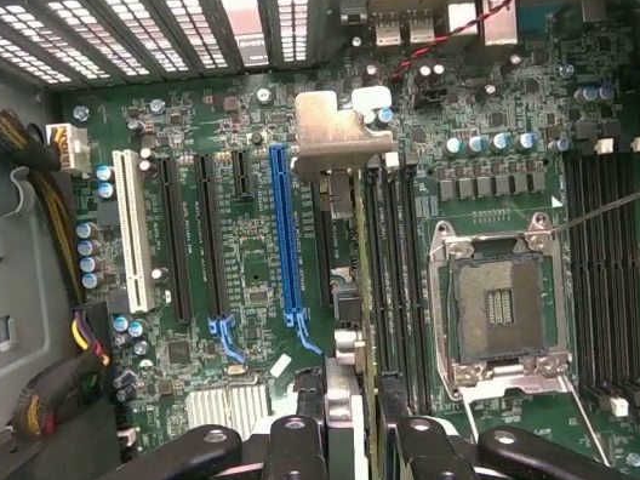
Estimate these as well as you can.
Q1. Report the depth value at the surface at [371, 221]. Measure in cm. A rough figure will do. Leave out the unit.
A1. 26

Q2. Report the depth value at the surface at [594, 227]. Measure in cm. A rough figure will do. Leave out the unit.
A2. 27

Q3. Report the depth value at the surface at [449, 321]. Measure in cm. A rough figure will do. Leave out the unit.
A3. 27

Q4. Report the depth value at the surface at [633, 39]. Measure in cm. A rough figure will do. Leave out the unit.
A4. 27

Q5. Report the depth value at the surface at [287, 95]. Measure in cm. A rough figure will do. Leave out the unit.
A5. 26

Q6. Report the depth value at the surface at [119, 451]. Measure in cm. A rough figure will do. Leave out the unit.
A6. 25

